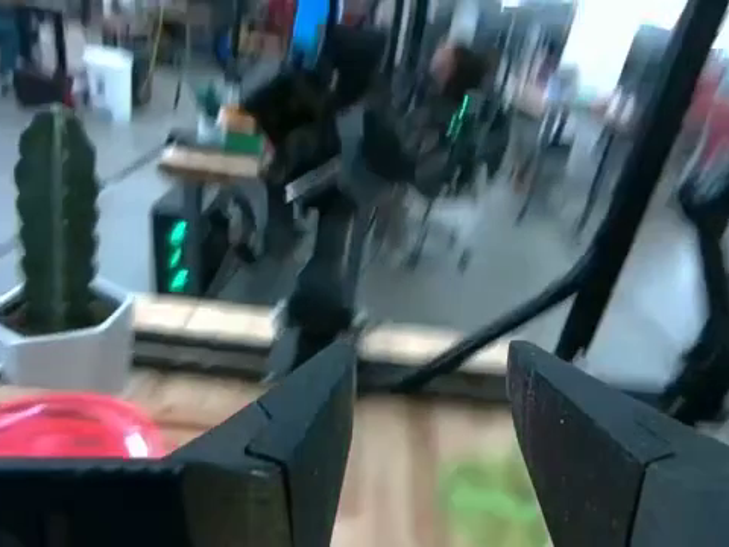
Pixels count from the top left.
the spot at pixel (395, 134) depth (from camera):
384 mm
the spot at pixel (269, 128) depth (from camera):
380 mm
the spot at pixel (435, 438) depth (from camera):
666 mm
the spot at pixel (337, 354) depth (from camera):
95 mm
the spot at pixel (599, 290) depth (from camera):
667 mm
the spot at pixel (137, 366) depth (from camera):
711 mm
